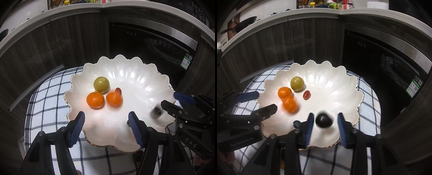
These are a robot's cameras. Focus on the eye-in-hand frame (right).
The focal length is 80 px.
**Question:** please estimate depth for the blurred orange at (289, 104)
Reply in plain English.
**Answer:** From where the picture was taken, the blurred orange at (289, 104) is about 19.3 cm away.

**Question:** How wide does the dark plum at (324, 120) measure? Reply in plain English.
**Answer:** To grasp the dark plum at (324, 120), the gripper must open about 2.4 cm.

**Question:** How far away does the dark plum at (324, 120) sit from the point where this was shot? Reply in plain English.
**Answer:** The depth of the dark plum at (324, 120) is 10.7 cm.

